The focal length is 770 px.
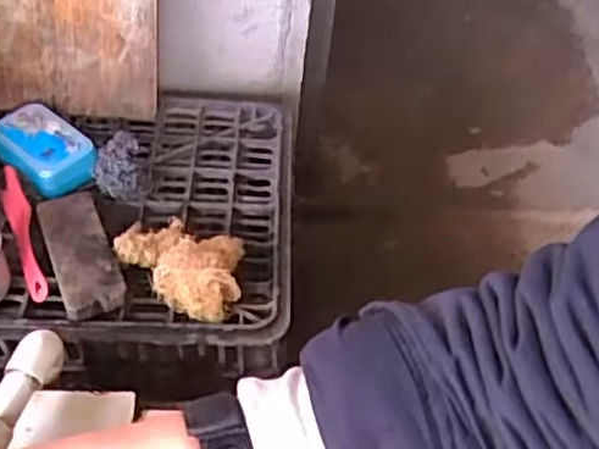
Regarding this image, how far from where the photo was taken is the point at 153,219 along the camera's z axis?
0.822 meters

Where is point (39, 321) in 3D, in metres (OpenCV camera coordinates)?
(-0.237, 0.089, 0.697)

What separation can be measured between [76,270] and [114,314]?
2.18 inches

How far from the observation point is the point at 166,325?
0.694 m

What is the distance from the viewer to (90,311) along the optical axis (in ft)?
2.266

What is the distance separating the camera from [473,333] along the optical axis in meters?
0.310

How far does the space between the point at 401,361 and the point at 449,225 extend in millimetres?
966

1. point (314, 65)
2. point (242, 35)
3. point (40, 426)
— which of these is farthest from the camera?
point (314, 65)

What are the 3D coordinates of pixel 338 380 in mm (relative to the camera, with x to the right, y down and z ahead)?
(15, 60, 301)

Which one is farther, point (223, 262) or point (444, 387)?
point (223, 262)

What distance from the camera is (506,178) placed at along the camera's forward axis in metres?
1.320

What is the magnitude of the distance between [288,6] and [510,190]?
51.7 centimetres

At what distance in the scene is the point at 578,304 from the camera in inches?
10.95

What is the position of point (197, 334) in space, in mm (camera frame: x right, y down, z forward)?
(-92, 99, 691)

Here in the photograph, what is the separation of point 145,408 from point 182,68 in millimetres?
537

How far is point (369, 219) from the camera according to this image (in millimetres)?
1248

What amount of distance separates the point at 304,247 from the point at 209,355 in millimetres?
526

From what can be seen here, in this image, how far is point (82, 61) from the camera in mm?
868

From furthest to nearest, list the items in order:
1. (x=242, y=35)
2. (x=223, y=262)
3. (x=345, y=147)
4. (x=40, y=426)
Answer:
(x=345, y=147)
(x=242, y=35)
(x=223, y=262)
(x=40, y=426)

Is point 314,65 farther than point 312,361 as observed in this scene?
Yes

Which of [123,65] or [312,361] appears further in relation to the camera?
[123,65]

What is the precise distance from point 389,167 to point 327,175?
105 millimetres

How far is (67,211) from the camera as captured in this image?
76.5 centimetres
